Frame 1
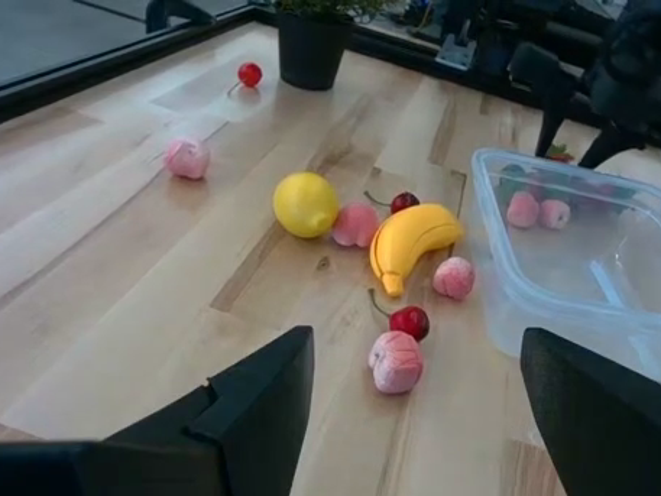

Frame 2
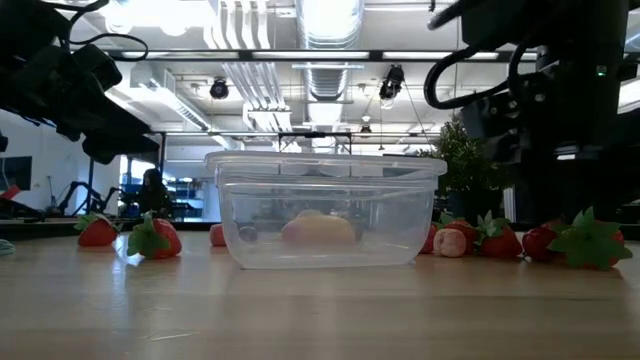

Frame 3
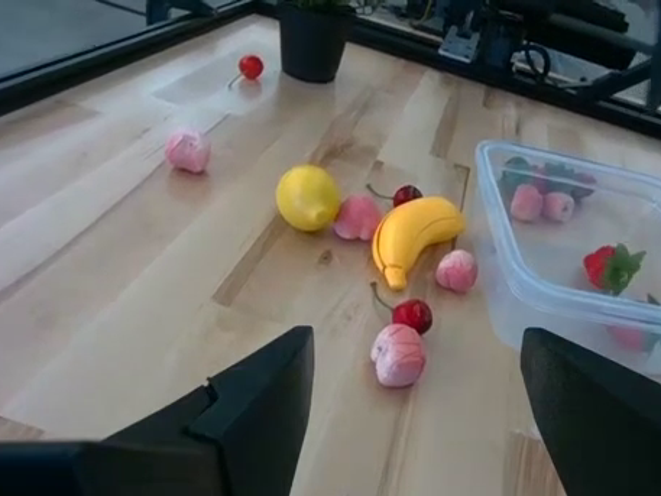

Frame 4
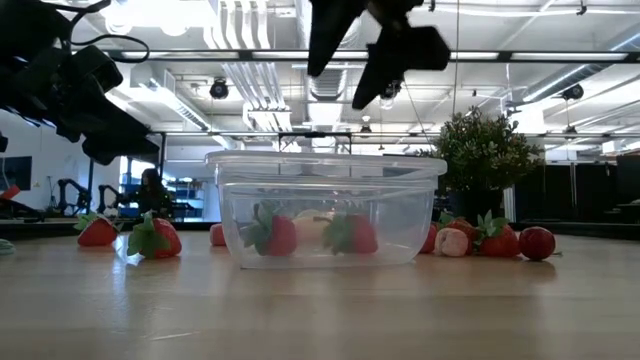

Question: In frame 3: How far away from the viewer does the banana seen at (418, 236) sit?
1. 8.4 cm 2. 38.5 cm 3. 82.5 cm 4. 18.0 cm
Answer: 2.

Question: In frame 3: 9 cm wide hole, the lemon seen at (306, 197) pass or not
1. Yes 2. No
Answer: 1.

